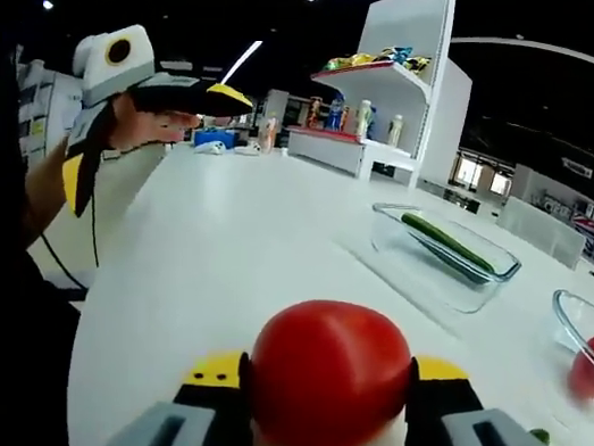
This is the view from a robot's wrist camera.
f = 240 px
Question: Is there a white table in view? Answer yes or no.
Answer: yes

Question: I need the actual distance from point (356, 414) to point (209, 336), not the on-screen one. (Unit: inches) Leave out the unit.
Answer: 4.5

Question: How far is point (364, 345) from me, looking through this camera (inches)? Leave out the unit.
Answer: 2.8

Question: Find a red tomato and give the pixel.
Answer: (331, 374)

